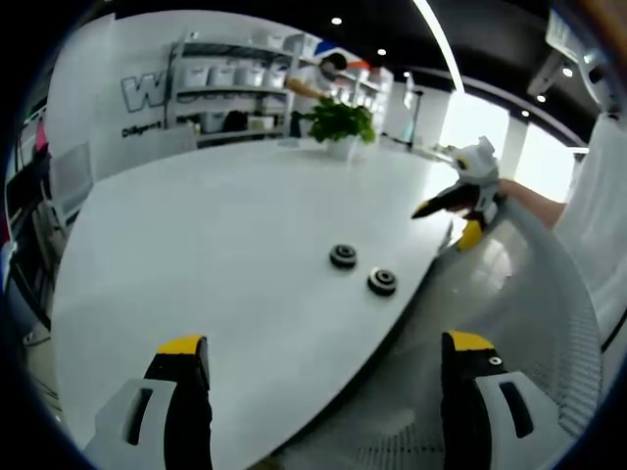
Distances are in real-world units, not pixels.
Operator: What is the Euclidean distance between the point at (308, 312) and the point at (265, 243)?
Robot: About 15 cm
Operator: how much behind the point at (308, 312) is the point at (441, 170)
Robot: About 110 cm
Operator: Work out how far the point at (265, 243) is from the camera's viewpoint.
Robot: About 34 cm
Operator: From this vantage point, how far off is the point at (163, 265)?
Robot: About 25 cm
